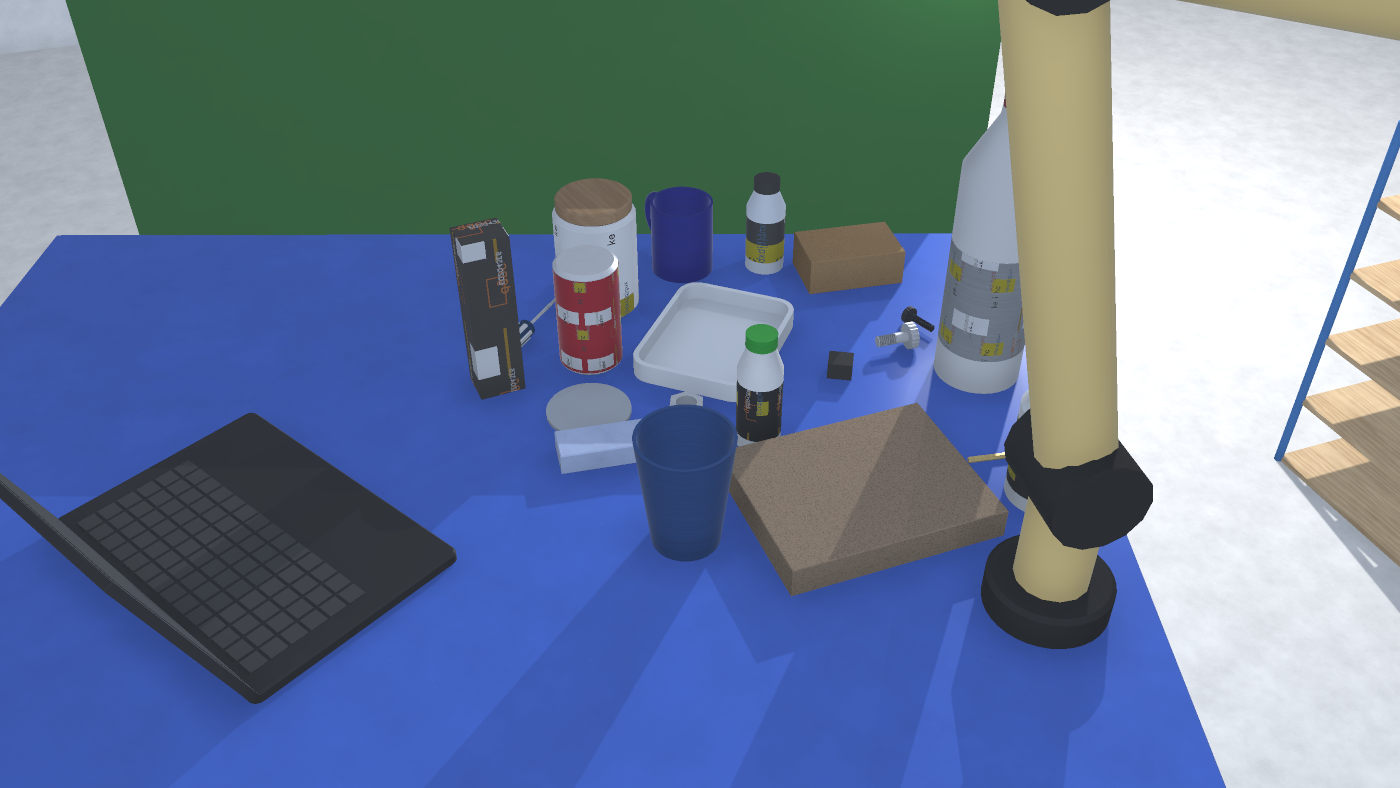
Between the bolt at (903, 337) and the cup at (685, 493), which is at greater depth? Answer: The bolt
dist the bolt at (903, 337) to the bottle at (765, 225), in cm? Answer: 21 centimetres
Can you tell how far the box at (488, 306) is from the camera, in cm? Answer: 120 centimetres
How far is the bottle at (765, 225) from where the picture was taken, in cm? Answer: 141 centimetres
